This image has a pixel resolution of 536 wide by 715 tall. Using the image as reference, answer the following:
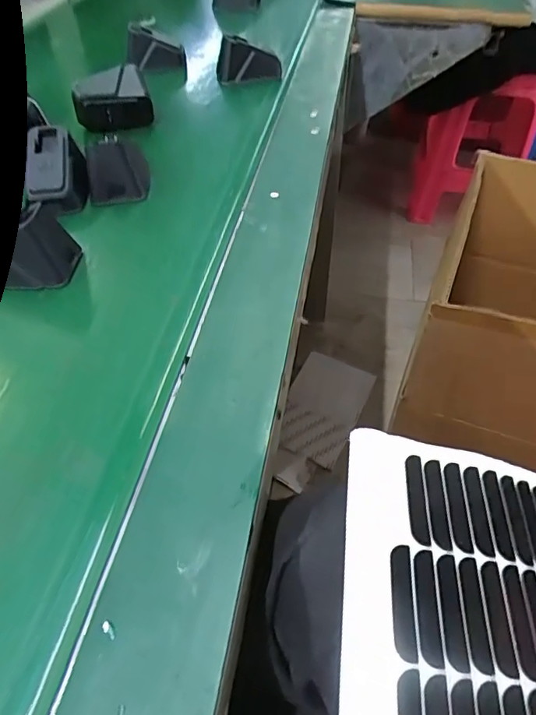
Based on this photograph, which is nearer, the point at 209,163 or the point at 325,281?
the point at 209,163

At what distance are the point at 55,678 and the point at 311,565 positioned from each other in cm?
10.3

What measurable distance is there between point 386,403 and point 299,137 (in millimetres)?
919

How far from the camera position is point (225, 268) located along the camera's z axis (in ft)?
1.027

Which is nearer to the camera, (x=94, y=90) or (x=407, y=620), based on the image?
(x=407, y=620)

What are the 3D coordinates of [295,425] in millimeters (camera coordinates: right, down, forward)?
(62, 153, 1092)

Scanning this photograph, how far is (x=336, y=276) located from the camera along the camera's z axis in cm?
142.9

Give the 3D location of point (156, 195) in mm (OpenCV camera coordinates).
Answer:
(-90, -130, 390)

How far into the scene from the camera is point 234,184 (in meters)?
0.379

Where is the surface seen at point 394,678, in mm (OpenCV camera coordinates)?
(41, 105, 159)

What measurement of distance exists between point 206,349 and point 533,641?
195 mm

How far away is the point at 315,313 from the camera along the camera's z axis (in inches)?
48.55

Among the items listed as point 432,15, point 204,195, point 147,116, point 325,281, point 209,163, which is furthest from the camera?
point 325,281

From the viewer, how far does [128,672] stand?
167 millimetres

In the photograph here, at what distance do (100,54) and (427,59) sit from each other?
2.663 feet

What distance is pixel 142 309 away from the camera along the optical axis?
0.304 meters

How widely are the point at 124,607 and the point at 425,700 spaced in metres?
0.108

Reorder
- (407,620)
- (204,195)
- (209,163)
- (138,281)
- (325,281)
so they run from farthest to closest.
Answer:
(325,281) → (209,163) → (204,195) → (138,281) → (407,620)

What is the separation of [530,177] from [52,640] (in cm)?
78.5

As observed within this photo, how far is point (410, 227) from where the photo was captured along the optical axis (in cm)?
157.1

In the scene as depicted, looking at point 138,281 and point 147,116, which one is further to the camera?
point 147,116

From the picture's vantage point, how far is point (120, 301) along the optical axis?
1.025 feet

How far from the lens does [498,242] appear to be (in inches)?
31.66
